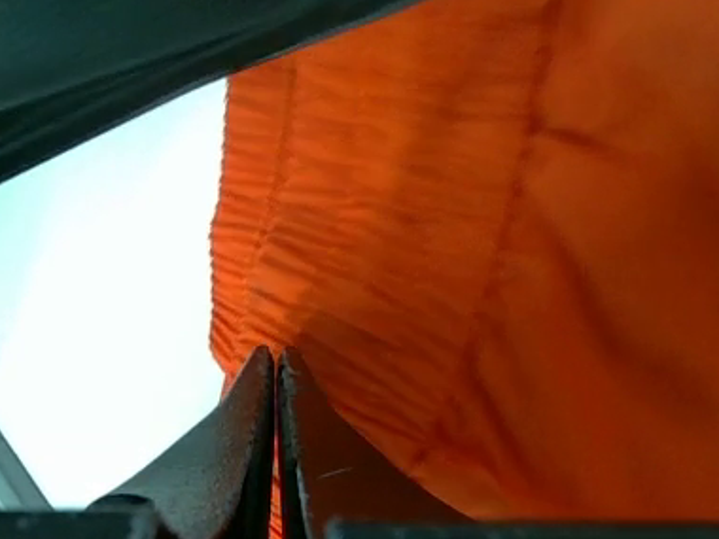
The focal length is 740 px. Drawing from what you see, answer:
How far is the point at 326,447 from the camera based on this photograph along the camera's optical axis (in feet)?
0.310

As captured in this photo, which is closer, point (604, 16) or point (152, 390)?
point (604, 16)

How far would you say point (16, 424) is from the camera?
28.7 cm

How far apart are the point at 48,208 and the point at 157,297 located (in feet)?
0.231

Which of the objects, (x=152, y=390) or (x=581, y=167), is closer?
(x=581, y=167)

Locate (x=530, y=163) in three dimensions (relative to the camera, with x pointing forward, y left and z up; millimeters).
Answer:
(168, -37, 23)

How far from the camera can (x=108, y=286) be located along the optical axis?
257 millimetres

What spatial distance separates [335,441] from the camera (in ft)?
0.318

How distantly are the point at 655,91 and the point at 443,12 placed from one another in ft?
0.158

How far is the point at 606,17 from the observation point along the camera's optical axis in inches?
6.30

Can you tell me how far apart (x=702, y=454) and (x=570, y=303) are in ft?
0.134

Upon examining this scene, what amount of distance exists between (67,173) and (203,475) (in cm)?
21.8

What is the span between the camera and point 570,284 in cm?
16.7

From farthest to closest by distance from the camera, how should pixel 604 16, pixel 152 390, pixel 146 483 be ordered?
pixel 152 390 → pixel 604 16 → pixel 146 483

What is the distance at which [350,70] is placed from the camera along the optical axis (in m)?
0.182

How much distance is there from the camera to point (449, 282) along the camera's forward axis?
175 mm

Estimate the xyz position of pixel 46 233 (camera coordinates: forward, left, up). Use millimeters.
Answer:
(277, 123, 14)

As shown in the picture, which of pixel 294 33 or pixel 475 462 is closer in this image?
pixel 294 33

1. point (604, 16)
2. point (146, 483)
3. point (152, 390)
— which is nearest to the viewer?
point (146, 483)

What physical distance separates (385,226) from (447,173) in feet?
0.062

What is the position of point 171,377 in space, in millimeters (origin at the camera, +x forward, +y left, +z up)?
(240, 64, -36)

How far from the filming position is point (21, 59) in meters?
0.090

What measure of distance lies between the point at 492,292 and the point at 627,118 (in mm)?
46
